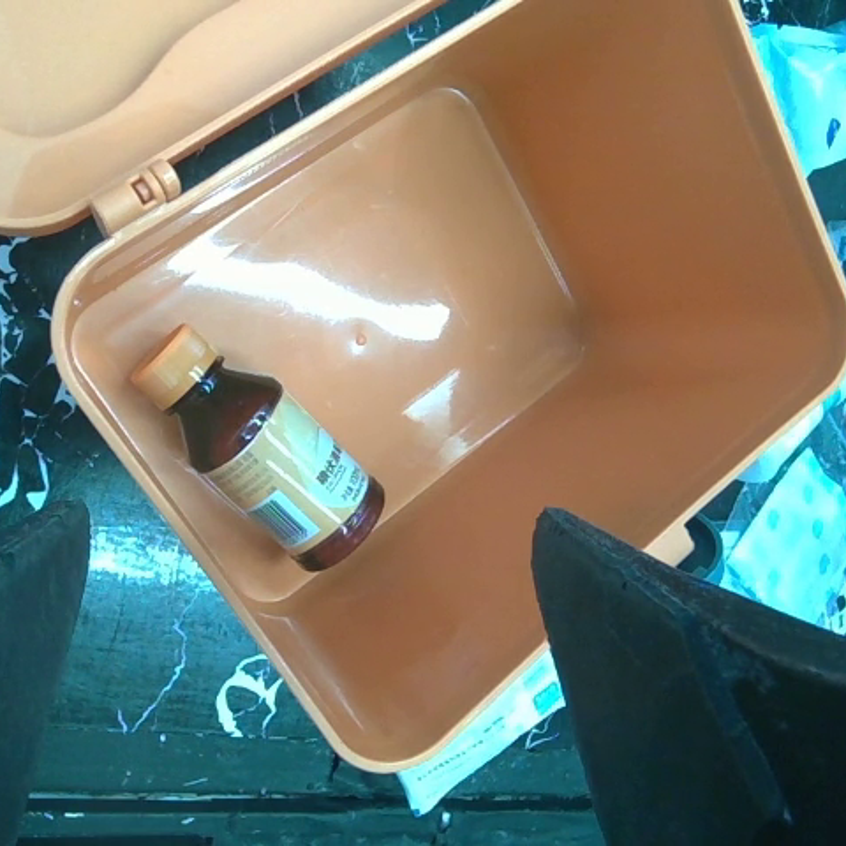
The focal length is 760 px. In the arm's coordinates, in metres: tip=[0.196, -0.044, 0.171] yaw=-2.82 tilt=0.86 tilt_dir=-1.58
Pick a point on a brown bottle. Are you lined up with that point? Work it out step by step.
Brown bottle: at (263, 450)
Spot straight below the gripper: (181, 451)
Error right in the picture ≈ 0.025 m
Error up in the picture ≈ 0.002 m
Picture right, in the arm's axes = (cos(yaw), sin(yaw)) = (cos(-2.82), sin(-2.82)) = (-0.949, -0.316)
Picture up, in the arm's axes = (-sin(yaw), cos(yaw)) = (0.316, -0.949)
Move = error right × picture right + error up × picture up = 0.025 × (-0.949, -0.316) + 0.002 × (0.316, -0.949) = (-0.023, -0.010) m
Goal = tip + move = (0.196, -0.044) + (-0.023, -0.010) = (0.173, -0.054) m
Distance to move = √((-0.023)² + (-0.010)²) = 0.025 m
Lined up (within 0.02 m)? 0.025 ≥ 0.02, so no
